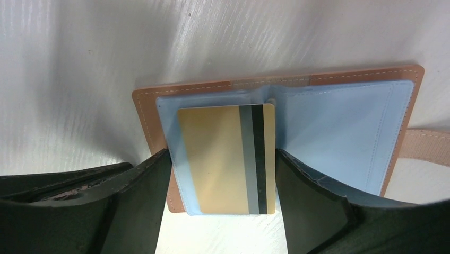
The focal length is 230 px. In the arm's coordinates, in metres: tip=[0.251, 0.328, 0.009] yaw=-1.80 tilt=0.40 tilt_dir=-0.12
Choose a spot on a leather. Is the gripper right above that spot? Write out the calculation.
Leather: pixel (408, 72)
Going straight down, the gripper lands at: (221, 153)
Gap right in the image ≈ 0.100 m
Gap up in the image ≈ 0.054 m
Image right, in the arm's axes = (cos(yaw), sin(yaw)) = (cos(-1.80), sin(-1.80)) = (-0.227, -0.974)
Image up, in the arm's axes = (-sin(yaw), cos(yaw)) = (0.974, -0.227)
Move = gap right × image right + gap up × image up = 0.100 × (-0.227, -0.974) + 0.054 × (0.974, -0.227) = (0.030, -0.110) m
New position = tip + move = (0.251, 0.328) + (0.030, -0.110) = (0.281, 0.218) m
Length of the move = √(0.030² + (-0.110)²) = 0.114 m
Lined up (within 0.02 m)? 0.114 ≥ 0.02, so no
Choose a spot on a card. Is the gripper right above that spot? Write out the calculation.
Card: pixel (227, 132)
Going straight down, the gripper lands at: (221, 153)
Gap right in the image ≈ 0.004 m
Gap up in the image ≈ 0.019 m
Image right, in the arm's axes = (cos(yaw), sin(yaw)) = (cos(-1.80), sin(-1.80)) = (-0.227, -0.974)
Image up, in the arm's axes = (-sin(yaw), cos(yaw)) = (0.974, -0.227)
Move = gap right × image right + gap up × image up = 0.004 × (-0.227, -0.974) + 0.019 × (0.974, -0.227) = (0.018, -0.008) m
New position = tip + move = (0.251, 0.328) + (0.018, -0.008) = (0.269, 0.320) m
Length of the move = √(0.018² + (-0.008)²) = 0.01970 m
Lined up (within 0.02 m)? 0.01970 < 0.02, so yes
